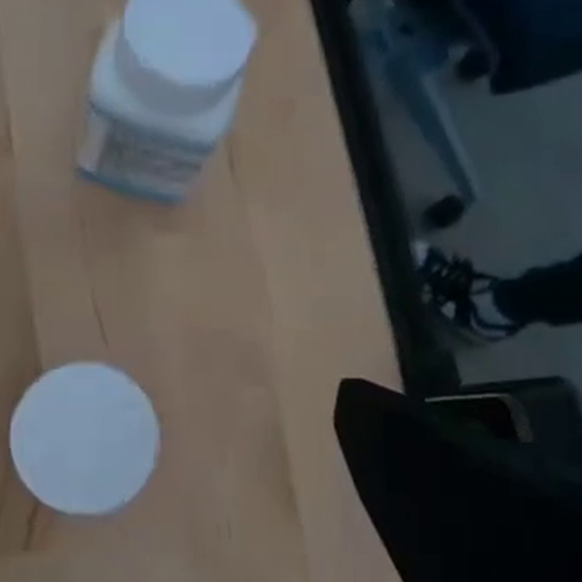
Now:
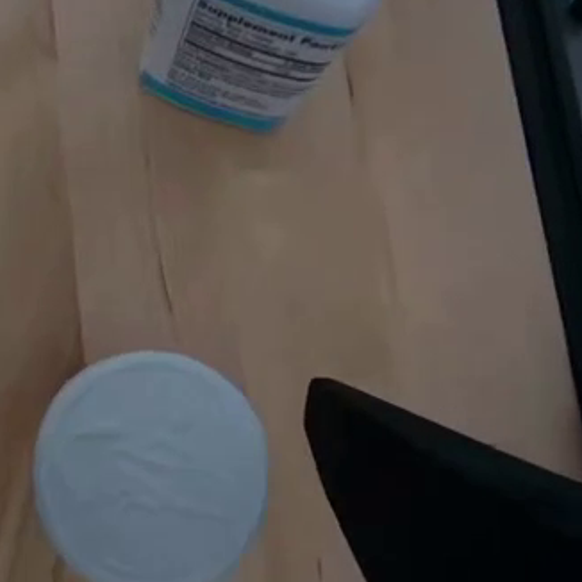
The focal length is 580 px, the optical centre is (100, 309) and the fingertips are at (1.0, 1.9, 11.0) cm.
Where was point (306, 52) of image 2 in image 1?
[186, 157]
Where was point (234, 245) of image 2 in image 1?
[149, 287]
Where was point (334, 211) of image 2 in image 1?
[223, 261]
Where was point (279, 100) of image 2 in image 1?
[176, 185]
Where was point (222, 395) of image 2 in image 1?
[126, 390]
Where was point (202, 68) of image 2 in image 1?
[118, 164]
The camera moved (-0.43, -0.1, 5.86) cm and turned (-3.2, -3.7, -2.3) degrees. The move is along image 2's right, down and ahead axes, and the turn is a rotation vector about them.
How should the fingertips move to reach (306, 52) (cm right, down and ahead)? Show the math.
Same point in image 1: (186, 157)
Lens distortion: small
Without the rotation = (186, 157) rotated by (3.2, 3.7, 2.3) degrees = (233, 124)
Shift in x = 233 − 306 = -73 px
Pixels from centre = 233 − 100 = 133 px
Depth = (focal length × move right − pixels from centre × move ahead) / shift = (580 × (-0.43) − 133 × 5.86) / (-73) = (-249.4 − 779.38) / (-73) = -1028.78 / (-73) = 14.1 cm
Right of the camera = (x − centre x) × depth / focal length = (306 − 100) × 14.1 / 580 = 5.0 cm
Down from the camera = (y − centre y) × depth / focal length = (52 − 309) × 14.1 / 580 = -6.2 cm
From the fingertips = (right, down, depth) − fingertips = (5.0, -6.2, 14.1) − (1.0, 1.9, 11.0) = (4.0, -8.1, 3.1) cm
Is that point where the fingertips would close? no
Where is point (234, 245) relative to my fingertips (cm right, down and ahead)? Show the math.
Same point in image 1: (149, 287)
Lens distortion: small
Without the rotation = (149, 287) rotated by (3.2, 3.7, 2.3) degrees = (189, 257)
Shift in x = 189 − 234 = -45 px
Pixels from centre = 189 − 100 = 89 px
Depth = (focal length × move right − pixels from centre × move ahead) / shift = (580 × (-0.43) − 89 × 5.86) / (-45) = (-249.4 − 521.54) / (-45) = -770.94 / (-45) = 17.1 cm
Right of the camera = (x − centre x) × depth / focal length = (234 − 100) × 17.1 / 580 = 4.0 cm
Down from the camera = (y − centre y) × depth / focal length = (245 − 309) × 17.1 / 580 = -1.9 cm
From the fingertips = (right, down, depth) − fingertips = (4.0, -1.9, 17.1) − (1.0, 1.9, 11.0) = (3.0, -3.8, 6.1) cm
Is that point where the fingertips would close? no
